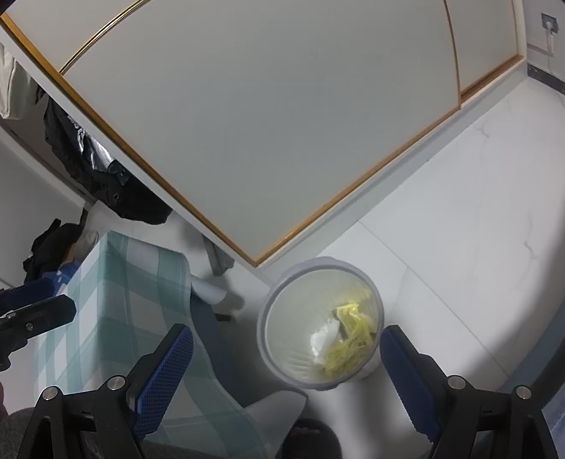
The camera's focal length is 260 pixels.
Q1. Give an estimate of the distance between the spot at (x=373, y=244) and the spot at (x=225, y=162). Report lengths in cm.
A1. 43 cm

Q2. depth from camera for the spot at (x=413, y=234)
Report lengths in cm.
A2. 63 cm

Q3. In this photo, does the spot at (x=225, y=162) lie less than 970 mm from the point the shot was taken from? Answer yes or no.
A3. yes

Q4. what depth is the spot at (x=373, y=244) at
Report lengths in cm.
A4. 67 cm

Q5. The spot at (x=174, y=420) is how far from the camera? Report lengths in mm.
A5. 241 mm

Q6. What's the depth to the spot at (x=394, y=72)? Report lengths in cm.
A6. 47 cm

